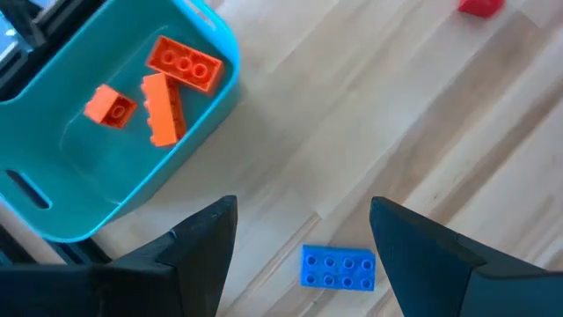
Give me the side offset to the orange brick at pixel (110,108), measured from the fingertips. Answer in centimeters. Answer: left 17.3 centimeters
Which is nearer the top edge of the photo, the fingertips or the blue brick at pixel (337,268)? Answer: the fingertips
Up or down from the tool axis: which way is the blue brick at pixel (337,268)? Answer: down
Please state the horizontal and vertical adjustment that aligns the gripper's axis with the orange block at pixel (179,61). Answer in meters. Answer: left 0.110 meters / up 0.053 meters
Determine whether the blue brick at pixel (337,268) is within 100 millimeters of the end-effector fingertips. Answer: no
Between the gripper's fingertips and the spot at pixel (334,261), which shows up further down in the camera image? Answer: the spot at pixel (334,261)
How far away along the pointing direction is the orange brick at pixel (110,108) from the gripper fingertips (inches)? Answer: 6.7 inches
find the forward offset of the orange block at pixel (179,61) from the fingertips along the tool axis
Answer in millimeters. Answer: 187 millimeters
